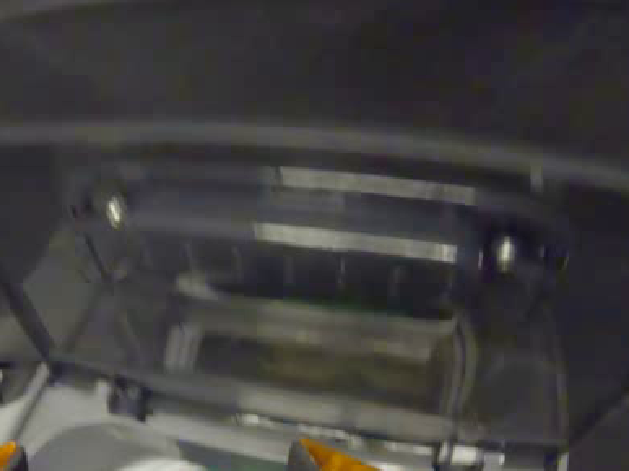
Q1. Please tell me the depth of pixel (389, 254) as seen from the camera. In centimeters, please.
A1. 18.0 cm

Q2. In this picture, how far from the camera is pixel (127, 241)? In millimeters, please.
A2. 193 mm

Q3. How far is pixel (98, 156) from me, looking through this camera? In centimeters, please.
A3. 16.1 cm

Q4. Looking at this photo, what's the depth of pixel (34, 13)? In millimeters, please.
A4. 380 mm

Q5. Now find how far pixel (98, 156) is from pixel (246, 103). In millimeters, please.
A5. 314 mm

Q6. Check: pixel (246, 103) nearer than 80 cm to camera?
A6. yes

